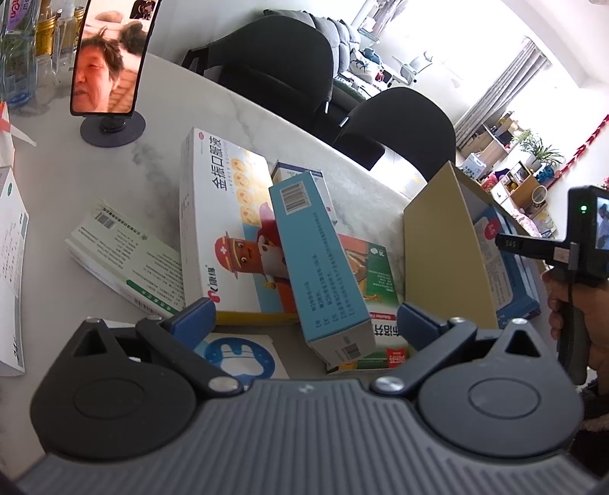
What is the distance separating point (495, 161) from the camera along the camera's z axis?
11.161 feet

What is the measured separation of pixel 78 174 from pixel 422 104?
102.8 cm

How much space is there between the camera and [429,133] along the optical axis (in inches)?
36.91

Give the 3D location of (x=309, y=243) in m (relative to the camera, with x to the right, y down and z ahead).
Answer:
(0.002, 0.004, 0.194)

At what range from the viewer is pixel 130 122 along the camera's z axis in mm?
286

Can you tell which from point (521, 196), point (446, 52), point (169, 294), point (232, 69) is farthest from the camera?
point (446, 52)

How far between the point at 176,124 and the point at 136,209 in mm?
153

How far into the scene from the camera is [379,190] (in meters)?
0.446

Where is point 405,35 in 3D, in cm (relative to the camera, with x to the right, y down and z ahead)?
(155.5, -314.3, 340.0)

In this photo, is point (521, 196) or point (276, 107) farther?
point (521, 196)

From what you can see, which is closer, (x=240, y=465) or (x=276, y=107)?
(x=240, y=465)

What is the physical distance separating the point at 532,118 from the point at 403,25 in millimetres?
2444

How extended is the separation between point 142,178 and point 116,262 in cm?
11.6

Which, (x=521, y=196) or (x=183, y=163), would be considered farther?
(x=521, y=196)

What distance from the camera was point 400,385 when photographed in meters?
0.060

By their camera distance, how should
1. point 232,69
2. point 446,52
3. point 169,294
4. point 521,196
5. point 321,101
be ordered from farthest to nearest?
1. point 446,52
2. point 521,196
3. point 232,69
4. point 321,101
5. point 169,294

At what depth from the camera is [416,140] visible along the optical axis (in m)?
0.968

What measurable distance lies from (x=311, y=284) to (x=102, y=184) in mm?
225

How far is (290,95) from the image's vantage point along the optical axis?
1009 mm

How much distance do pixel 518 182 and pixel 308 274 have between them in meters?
3.471

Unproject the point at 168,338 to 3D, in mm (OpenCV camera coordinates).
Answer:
(-44, 32, 78)

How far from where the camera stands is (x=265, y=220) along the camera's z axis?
25.1cm

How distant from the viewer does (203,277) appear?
0.171 metres
